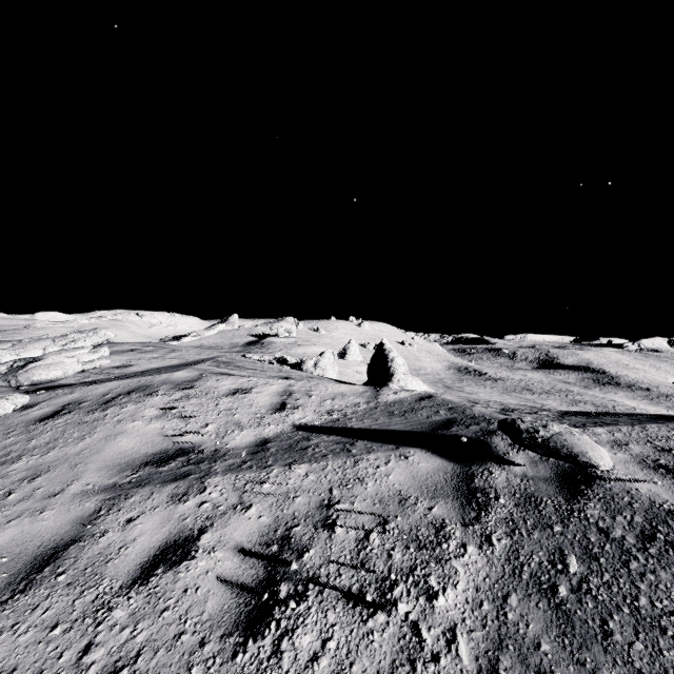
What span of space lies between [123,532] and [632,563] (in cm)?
451

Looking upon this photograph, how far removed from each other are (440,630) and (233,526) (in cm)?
204

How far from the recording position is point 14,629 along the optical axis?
2.55 meters

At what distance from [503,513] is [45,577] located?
13.9 feet

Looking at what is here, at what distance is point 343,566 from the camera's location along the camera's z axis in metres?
2.90

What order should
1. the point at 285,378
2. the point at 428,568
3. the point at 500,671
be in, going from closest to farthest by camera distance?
the point at 500,671, the point at 428,568, the point at 285,378

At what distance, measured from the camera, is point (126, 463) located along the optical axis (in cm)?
456

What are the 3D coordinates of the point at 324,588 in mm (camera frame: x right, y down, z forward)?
(-98, 2031, 2725)

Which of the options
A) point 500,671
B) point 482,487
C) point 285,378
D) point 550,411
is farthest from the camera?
point 285,378

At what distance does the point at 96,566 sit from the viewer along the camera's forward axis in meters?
3.03

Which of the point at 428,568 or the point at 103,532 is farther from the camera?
the point at 103,532

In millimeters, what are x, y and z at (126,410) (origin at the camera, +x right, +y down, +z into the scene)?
(-3758, 1309, 6027)

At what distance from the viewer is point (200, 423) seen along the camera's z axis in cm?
575

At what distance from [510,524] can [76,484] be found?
4.90m

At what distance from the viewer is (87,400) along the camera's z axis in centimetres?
664

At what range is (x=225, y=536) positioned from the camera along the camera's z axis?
10.7 feet

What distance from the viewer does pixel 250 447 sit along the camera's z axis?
523 centimetres

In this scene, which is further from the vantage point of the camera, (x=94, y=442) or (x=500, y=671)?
(x=94, y=442)

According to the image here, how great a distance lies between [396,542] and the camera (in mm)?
3088

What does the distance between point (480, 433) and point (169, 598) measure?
4.06 m

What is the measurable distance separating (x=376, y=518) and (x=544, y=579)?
1436mm

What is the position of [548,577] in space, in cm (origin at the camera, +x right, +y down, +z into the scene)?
(167, 190, 266)

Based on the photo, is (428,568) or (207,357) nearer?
(428,568)
